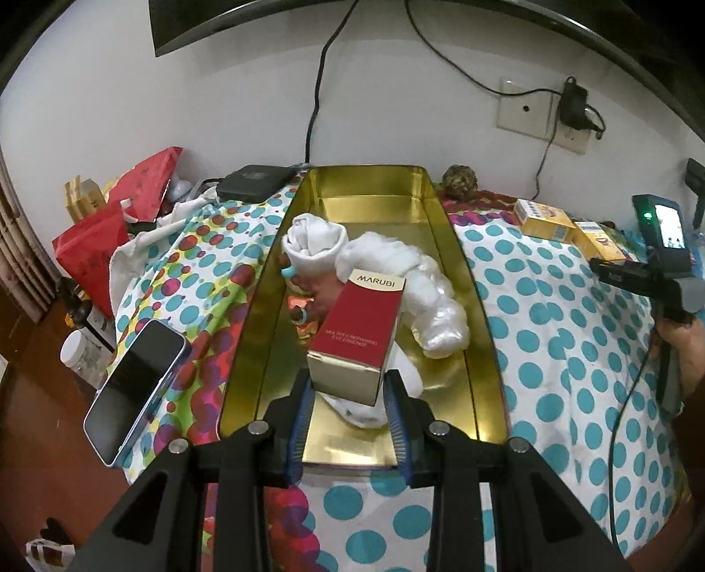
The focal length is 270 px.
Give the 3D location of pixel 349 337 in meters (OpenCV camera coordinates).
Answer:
(0.000, 0.013, 0.102)

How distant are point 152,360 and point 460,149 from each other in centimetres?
48.0

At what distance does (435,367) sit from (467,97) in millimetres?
372

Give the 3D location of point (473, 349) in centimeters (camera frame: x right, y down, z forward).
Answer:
(8.8, 3.2, 17.5)

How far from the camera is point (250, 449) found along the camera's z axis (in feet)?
0.208

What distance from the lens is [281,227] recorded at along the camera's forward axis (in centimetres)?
23.1

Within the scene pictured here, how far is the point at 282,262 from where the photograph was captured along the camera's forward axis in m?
0.214

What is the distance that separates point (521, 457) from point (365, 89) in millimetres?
441

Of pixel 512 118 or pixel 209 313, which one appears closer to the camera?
pixel 209 313

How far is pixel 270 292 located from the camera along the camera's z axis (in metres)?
0.207

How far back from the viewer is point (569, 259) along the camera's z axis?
0.865 ft

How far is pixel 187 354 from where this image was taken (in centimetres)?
20.4

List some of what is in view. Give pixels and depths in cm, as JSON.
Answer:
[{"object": "gold tin tray", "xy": [441, 237], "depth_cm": 25.9}, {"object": "phone", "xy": [137, 387], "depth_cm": 17.7}, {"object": "black box", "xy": [254, 182], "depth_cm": 38.3}]

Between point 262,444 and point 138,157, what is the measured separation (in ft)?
2.408

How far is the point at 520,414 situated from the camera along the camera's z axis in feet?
0.524

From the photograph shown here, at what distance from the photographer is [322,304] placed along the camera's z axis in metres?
0.192

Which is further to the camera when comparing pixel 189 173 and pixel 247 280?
pixel 189 173

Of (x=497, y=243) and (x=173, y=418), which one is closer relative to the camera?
(x=173, y=418)
